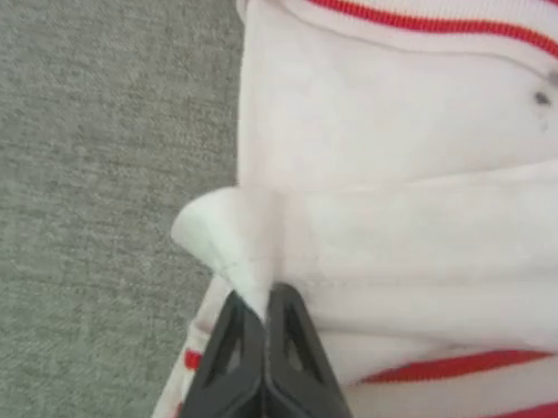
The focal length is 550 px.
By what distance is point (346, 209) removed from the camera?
0.110 metres

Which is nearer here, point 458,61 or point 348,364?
point 348,364

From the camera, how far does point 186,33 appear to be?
137 millimetres

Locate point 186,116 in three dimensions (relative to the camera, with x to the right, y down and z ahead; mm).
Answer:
(-21, -21, 129)

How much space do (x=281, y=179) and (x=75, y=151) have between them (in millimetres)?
46

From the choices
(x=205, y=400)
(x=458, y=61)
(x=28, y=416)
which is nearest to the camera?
(x=205, y=400)

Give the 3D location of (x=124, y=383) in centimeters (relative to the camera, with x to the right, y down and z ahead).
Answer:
(-3.1, 3.5, 11.0)

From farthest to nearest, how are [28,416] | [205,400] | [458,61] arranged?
[458,61] > [28,416] > [205,400]

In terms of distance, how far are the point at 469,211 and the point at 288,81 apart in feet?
0.157

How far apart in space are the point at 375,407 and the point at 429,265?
3.0cm

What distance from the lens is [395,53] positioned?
0.127 metres

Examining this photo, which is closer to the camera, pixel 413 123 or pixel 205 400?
pixel 205 400

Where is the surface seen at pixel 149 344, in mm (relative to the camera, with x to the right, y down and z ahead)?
(-27, 28, 113)

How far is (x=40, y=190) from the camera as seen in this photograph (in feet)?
0.389

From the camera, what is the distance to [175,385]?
0.111 metres

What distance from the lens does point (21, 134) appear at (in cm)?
12.2

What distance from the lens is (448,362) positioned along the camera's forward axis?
0.368 feet

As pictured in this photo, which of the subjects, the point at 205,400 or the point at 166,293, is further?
the point at 166,293

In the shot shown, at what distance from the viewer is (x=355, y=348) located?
0.351 ft

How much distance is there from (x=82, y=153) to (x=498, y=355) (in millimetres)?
99

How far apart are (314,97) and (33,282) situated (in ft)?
0.233

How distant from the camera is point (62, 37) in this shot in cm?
13.2

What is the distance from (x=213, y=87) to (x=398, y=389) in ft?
0.261
